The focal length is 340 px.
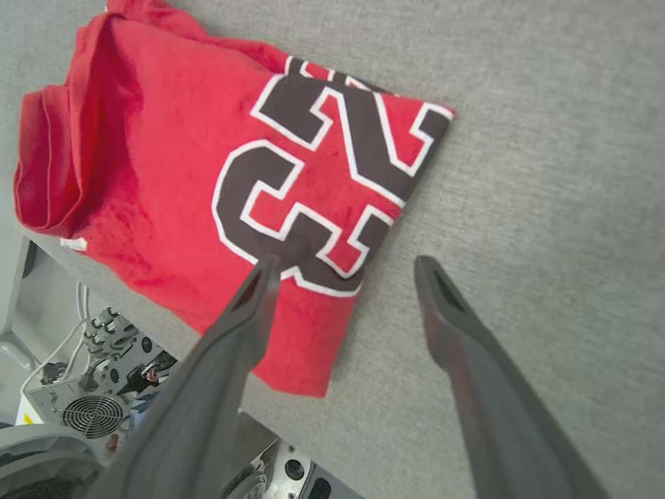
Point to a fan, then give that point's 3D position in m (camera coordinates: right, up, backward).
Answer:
(96, 409), at (-0.483, -0.328, -0.691)

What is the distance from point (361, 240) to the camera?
5.24 inches

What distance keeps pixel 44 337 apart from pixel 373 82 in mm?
1552

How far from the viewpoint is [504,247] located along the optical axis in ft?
0.424

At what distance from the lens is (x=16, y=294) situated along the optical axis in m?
1.309

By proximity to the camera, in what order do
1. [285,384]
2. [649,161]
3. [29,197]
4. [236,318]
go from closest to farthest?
[236,318]
[649,161]
[285,384]
[29,197]

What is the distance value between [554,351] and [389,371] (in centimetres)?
6.9

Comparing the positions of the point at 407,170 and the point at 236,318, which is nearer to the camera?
the point at 236,318

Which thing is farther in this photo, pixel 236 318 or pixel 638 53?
pixel 638 53

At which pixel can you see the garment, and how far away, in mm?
(179, 173), 164 mm

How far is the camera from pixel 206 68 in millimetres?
142

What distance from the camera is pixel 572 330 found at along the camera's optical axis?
121mm

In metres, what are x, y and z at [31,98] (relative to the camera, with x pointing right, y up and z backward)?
(-0.170, 0.085, -0.187)

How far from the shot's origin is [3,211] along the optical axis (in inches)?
13.14

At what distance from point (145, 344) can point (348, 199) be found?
0.567 meters

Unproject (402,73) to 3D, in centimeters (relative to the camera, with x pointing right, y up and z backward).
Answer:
(3.0, 7.6, -14.3)

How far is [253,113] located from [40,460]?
13.45 inches

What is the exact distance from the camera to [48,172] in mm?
186

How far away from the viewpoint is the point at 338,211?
0.429 feet
